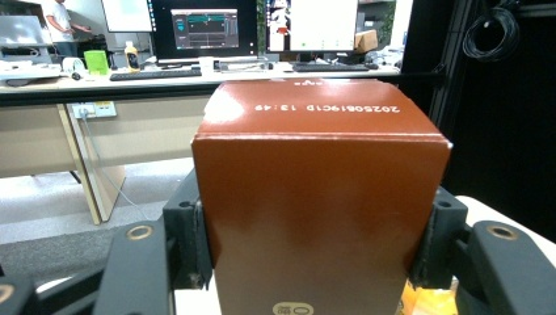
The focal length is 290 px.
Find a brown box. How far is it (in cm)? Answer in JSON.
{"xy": [321, 152], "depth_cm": 5.5}
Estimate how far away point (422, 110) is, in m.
1.317
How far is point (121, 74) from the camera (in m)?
1.398
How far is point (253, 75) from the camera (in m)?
1.441
